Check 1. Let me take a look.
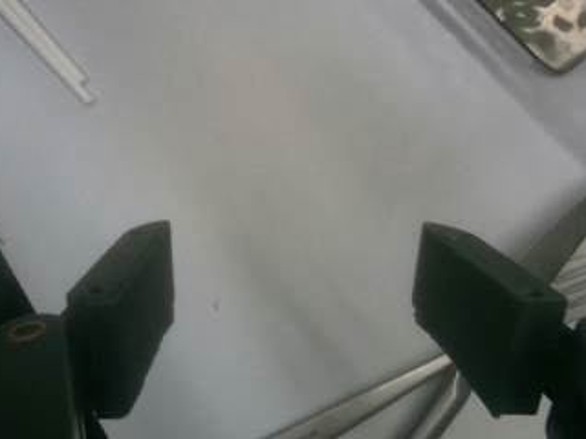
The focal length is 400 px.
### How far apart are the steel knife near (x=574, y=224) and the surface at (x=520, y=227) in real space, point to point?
0.8 in

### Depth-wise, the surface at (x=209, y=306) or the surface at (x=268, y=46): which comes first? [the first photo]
the surface at (x=209, y=306)

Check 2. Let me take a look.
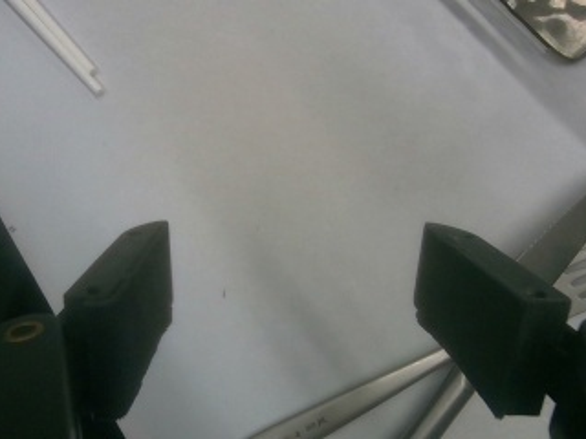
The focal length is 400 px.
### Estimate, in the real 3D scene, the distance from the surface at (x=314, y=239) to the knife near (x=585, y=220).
4.5 in

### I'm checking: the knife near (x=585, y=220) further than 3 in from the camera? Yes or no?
yes

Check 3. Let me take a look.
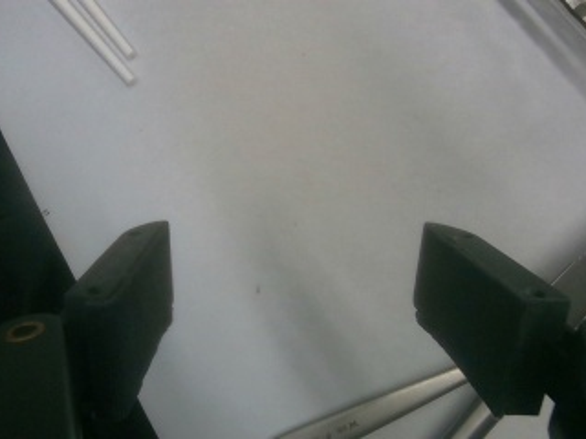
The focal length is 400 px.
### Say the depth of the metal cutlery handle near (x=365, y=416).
6.1 in

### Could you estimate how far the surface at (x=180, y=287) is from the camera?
6.4 in

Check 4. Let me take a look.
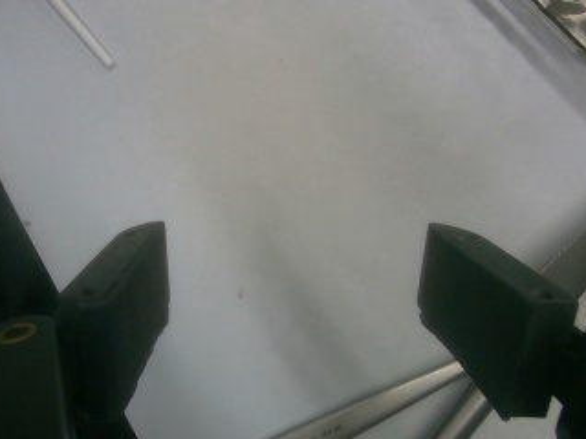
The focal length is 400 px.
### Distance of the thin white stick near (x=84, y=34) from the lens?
7.4 in

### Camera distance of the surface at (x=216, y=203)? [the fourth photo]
6.8 in

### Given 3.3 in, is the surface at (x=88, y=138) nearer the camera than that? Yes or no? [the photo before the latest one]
no

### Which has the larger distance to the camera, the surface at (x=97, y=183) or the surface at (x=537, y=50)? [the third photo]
the surface at (x=537, y=50)

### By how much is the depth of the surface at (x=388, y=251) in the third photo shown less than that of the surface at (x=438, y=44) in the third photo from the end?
1.4 in

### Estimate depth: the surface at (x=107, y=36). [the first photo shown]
7.6 in

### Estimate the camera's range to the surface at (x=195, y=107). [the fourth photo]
7.2 in

